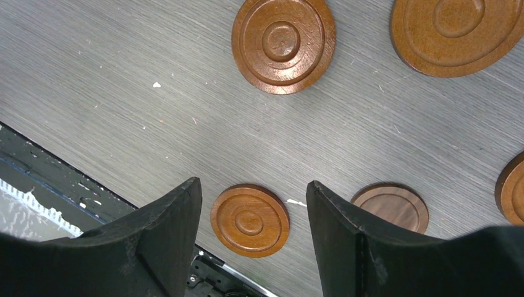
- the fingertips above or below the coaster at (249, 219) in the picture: above
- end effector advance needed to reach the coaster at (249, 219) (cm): 8.1
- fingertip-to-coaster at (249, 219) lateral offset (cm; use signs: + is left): 0.9
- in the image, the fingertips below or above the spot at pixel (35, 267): above
